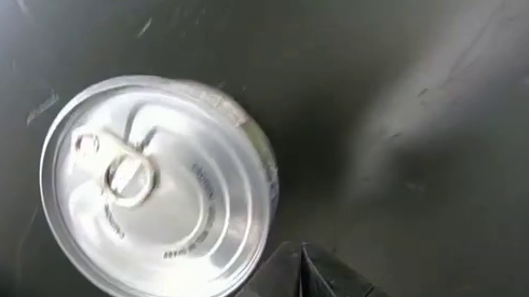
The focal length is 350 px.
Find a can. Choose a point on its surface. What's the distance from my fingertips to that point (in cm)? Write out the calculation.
Where the fingertips would meet: at (299, 256), depth ≈ 11.0 cm
Can: at (160, 180), depth ≈ 12.5 cm
Forward = object depth − fingertip depth = 12.5 − 11.0 = 1.5 cm
Right of the fingertips ≈ -4.8 cm
Down from the fingertips ≈ -2.4 cm
Distance = √(forward² + right² + down²) = √(1.5² + (-4.8)² + (-2.4)²) = 5.6 cm
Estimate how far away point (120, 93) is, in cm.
11.7
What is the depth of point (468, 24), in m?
0.122
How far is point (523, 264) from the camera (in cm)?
14.4
